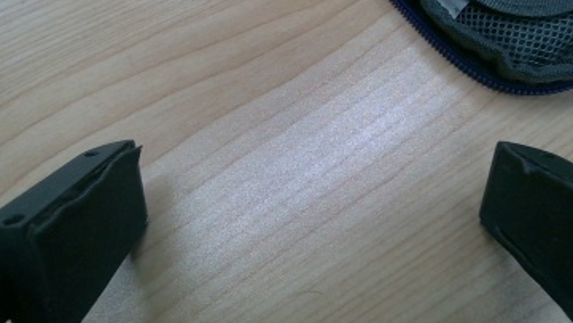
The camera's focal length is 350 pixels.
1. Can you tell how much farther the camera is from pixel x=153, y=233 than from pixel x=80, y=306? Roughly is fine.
3 centimetres
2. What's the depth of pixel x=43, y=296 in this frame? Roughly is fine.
6 centimetres
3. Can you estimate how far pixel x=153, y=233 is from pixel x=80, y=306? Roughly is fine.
3 centimetres
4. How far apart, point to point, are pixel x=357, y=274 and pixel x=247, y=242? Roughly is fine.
3 centimetres
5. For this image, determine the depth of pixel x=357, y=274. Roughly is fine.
9 centimetres
